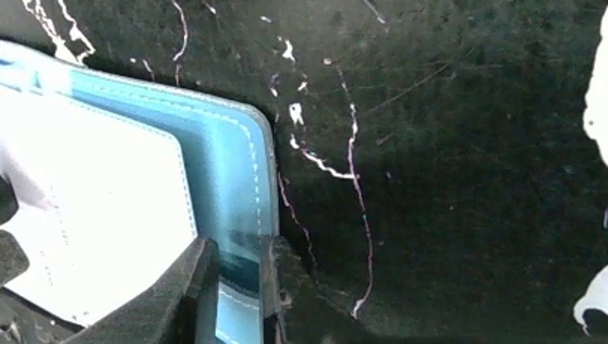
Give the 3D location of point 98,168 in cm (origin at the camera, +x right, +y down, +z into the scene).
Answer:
(-5.6, -0.1, 17.3)

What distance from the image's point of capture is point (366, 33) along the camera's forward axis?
11.5cm

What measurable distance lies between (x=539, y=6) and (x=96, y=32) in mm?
103

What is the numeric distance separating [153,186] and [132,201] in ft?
0.038

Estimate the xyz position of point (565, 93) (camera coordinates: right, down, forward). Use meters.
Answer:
(0.040, -0.012, 0.102)

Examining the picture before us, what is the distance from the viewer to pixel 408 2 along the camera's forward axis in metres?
0.108

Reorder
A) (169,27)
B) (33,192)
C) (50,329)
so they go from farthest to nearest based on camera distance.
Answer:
(50,329)
(33,192)
(169,27)

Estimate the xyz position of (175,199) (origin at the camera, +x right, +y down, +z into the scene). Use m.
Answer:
(-0.032, 0.007, 0.161)

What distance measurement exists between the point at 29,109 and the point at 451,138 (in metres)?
0.121

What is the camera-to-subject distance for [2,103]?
0.606 feet

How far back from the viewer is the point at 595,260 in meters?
0.114

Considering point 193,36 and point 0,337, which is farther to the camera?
point 0,337

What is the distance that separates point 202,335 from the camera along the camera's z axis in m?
0.115

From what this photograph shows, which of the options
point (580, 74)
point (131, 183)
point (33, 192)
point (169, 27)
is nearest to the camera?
point (580, 74)

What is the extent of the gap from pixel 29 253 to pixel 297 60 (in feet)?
0.456

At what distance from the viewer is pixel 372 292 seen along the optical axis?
0.147 m

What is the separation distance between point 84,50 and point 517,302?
4.58 inches

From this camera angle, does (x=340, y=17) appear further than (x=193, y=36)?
No

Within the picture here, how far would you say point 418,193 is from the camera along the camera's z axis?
127 mm

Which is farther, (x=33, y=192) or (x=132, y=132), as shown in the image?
(x=33, y=192)

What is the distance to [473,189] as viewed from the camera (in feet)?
0.392

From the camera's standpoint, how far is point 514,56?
0.103 meters
